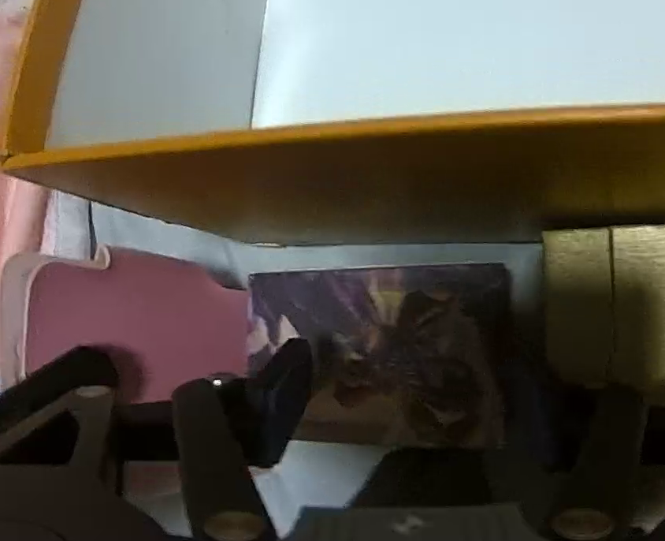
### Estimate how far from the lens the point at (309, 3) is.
227 mm or so.

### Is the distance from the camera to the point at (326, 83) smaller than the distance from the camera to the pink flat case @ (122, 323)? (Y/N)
N.

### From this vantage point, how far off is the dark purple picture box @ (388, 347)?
Maybe 166 mm.

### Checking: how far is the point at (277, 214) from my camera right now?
It's roughly 149 mm from the lens.

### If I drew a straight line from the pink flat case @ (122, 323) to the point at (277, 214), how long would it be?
Around 62 mm, point to point.

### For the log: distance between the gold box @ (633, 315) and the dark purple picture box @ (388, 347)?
The distance is about 68 mm.

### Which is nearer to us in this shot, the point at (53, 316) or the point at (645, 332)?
The point at (645, 332), it seems.

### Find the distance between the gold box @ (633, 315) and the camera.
It's 126 mm away.

